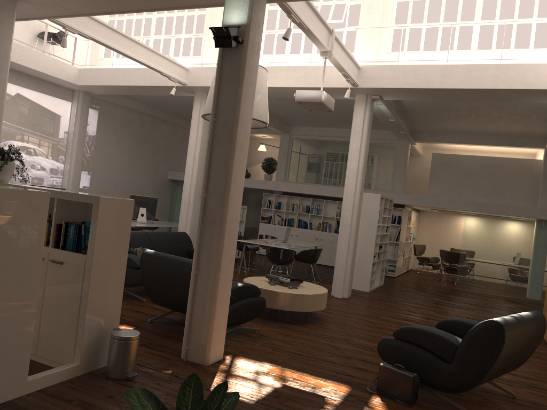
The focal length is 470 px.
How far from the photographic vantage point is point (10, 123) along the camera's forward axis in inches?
539

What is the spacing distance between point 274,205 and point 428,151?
741 cm

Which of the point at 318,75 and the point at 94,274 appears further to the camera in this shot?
the point at 318,75

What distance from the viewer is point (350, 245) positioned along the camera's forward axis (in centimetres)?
1157

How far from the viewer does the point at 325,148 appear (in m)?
18.8

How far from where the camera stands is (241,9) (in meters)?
5.81

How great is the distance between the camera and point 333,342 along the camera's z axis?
24.6ft

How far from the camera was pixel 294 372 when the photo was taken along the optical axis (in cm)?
592

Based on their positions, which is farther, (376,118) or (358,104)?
(376,118)

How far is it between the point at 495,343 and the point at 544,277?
11836 millimetres

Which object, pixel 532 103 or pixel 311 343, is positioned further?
pixel 532 103

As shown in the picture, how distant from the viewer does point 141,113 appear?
61.0 ft

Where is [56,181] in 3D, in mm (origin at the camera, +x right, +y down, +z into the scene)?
(-7023, -771, 15359)

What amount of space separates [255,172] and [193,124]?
10.8 meters

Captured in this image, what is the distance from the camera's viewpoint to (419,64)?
10388 mm

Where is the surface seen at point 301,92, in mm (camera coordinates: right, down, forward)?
(507, -2081, 8725)

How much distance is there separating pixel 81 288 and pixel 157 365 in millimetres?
1332

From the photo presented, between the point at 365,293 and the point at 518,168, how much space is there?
26.0ft

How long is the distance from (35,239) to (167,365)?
2.25 metres

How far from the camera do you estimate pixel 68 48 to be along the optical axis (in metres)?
15.2

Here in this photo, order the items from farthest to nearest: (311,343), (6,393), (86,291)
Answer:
(311,343)
(86,291)
(6,393)

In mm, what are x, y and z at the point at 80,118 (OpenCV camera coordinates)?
(-6321, -2841, 15506)

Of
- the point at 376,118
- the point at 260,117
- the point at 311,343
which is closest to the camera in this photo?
the point at 311,343
